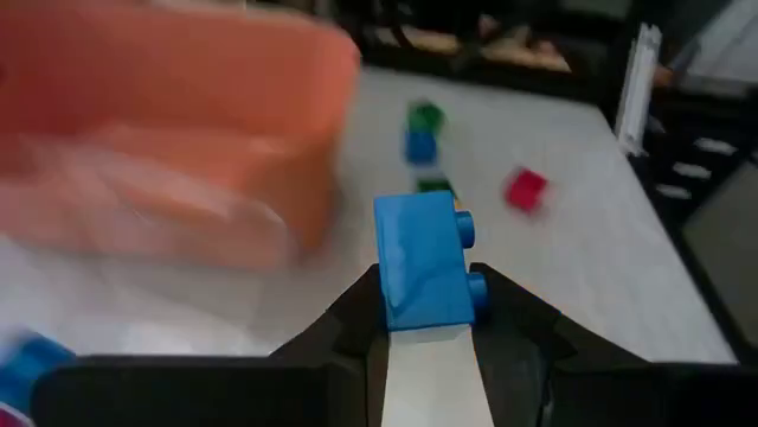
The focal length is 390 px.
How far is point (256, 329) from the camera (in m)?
0.26
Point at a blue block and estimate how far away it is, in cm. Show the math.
Location: (435, 295)
Endpoints: (424, 194), (437, 325)
Span in the image = sqrt((437 - 424)**2 + (325 - 194)**2) = 132 px
Real span ~ 3.1 cm
Depth = focal length * real span / span in the image = 390 * 3.1 / 132 = 9.2 cm
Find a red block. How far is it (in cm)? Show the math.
Location: (525, 190)
Endpoints: (517, 208), (534, 173)
Span in the image = sqrt((534 - 517)**2 + (208 - 173)**2) = 39 px
Real span ~ 3.7 cm
Depth = focal length * real span / span in the image = 390 * 3.7 / 39 = 37.0 cm
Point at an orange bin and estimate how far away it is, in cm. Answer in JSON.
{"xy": [174, 107], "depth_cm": 37.4}
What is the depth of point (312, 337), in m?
0.07
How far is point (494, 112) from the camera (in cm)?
49.6
